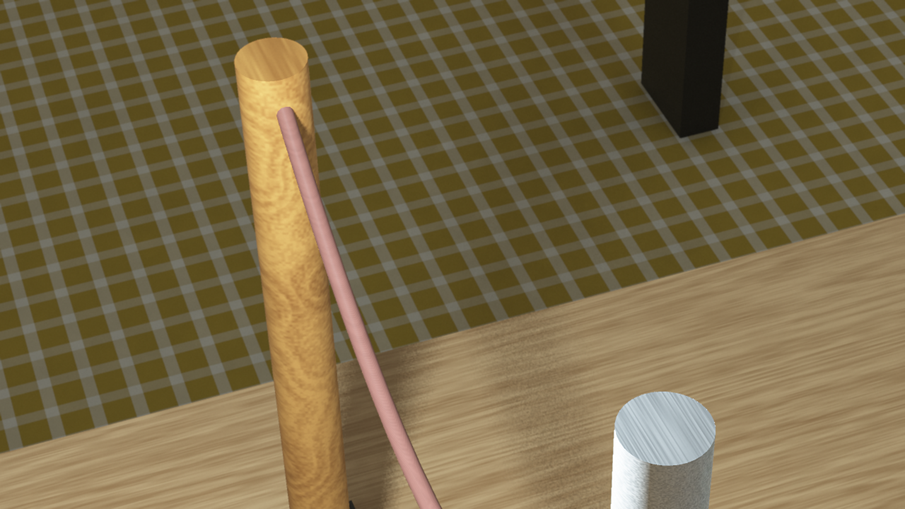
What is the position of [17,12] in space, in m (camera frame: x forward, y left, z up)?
(2.388, 0.525, 0.292)

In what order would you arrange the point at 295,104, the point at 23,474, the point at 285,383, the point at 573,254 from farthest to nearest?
the point at 573,254, the point at 23,474, the point at 285,383, the point at 295,104

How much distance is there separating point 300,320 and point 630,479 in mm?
323

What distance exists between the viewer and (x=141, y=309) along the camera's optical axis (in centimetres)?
199.6

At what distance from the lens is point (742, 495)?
83.8 centimetres

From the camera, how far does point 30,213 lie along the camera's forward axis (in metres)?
2.11

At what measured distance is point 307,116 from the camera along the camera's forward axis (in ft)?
1.99

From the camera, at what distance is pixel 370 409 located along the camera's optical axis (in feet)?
2.89

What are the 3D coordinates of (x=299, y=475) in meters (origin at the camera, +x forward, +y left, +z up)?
(0.708, 0.055, -0.079)

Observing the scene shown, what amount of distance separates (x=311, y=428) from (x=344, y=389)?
200 millimetres

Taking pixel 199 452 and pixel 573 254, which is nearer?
pixel 199 452

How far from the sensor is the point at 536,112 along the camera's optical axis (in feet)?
7.27

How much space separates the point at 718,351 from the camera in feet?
2.96

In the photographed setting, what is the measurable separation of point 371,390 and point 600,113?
1.67 meters

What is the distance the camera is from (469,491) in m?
0.84

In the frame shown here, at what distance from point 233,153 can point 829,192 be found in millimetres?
648

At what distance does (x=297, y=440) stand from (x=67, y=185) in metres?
1.50

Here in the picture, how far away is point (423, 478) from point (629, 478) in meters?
0.21

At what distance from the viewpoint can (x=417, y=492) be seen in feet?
1.80

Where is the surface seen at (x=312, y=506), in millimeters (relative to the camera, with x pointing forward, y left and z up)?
(718, 51, -91)

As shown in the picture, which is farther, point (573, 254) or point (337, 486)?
point (573, 254)

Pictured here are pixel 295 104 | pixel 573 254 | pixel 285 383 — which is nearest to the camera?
pixel 295 104

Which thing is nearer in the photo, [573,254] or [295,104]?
[295,104]
